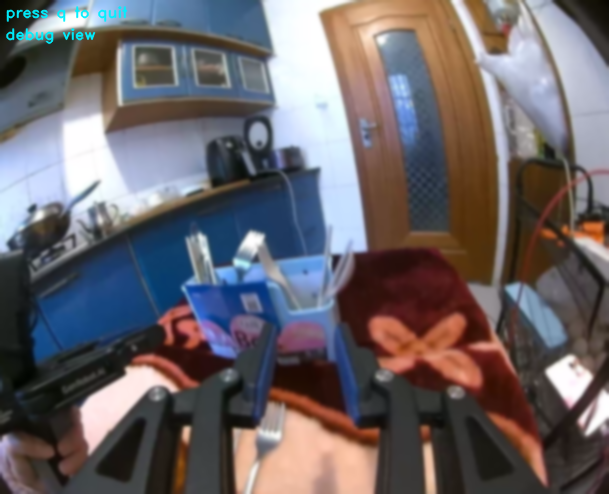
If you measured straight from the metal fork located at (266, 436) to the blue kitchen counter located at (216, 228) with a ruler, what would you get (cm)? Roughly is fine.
86 cm
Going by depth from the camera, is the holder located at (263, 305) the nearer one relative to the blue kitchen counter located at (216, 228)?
yes
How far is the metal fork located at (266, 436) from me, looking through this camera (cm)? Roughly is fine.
18 cm
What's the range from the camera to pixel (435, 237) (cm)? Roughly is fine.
132 cm
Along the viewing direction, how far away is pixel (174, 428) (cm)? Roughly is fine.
6 cm
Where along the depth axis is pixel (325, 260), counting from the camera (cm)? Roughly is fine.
28 cm
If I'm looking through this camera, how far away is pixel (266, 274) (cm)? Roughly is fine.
28 cm
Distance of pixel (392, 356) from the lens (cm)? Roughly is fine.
27 cm
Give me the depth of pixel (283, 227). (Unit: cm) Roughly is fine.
130 cm
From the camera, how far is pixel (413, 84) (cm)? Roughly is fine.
104 cm
